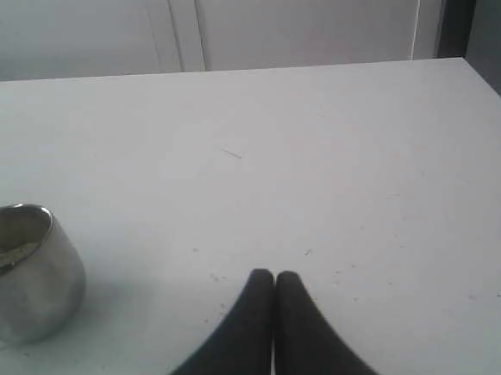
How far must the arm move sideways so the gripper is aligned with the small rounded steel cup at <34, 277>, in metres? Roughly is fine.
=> 0.16 m to the left
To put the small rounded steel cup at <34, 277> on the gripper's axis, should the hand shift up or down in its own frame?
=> down
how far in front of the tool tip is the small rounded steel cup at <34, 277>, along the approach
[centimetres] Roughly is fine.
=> 15 cm
